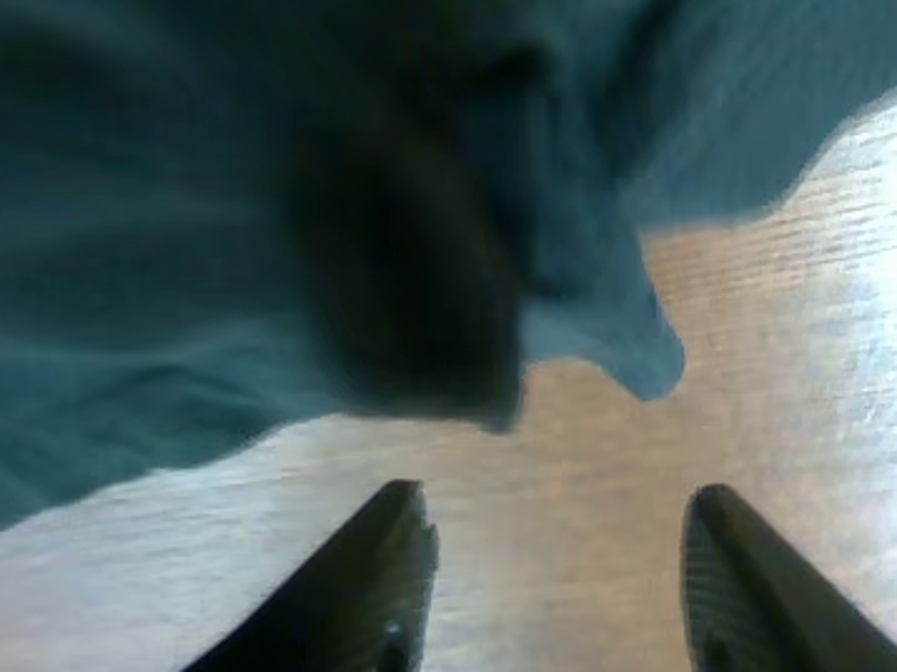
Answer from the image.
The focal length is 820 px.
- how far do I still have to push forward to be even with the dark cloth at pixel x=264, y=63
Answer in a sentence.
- The remaining forward travel before the fingers are even with the dark cloth at pixel x=264, y=63 is 0.063 meters.
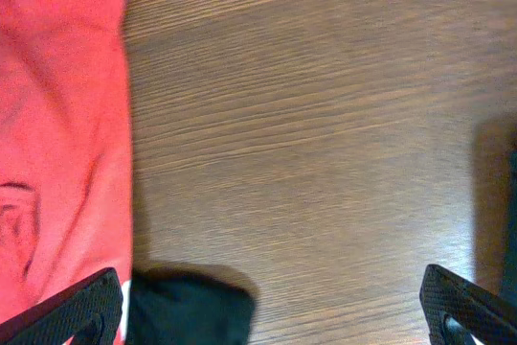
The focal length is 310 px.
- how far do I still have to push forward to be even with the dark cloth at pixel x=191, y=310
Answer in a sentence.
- The remaining forward travel before the fingers are even with the dark cloth at pixel x=191, y=310 is 0.104 meters.
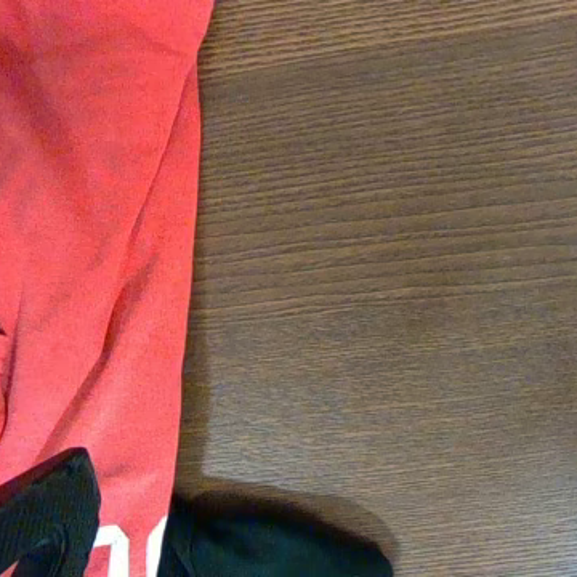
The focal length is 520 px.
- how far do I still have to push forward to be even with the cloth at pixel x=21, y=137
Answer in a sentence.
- The remaining forward travel before the fingers are even with the cloth at pixel x=21, y=137 is 0.138 meters.
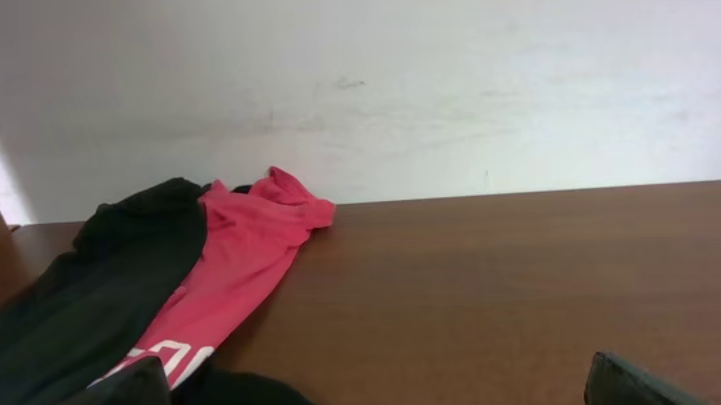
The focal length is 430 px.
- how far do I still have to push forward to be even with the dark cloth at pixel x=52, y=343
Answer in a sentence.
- The remaining forward travel before the fingers are even with the dark cloth at pixel x=52, y=343 is 0.179 meters.
